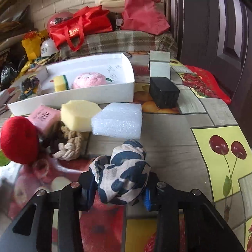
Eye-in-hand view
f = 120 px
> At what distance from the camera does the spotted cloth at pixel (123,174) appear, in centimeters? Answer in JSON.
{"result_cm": 7.0}
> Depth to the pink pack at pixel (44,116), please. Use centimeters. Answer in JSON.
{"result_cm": 15.9}
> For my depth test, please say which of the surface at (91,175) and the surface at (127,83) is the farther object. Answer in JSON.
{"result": "surface at (127,83)"}
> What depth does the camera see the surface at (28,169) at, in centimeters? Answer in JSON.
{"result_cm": 12.3}
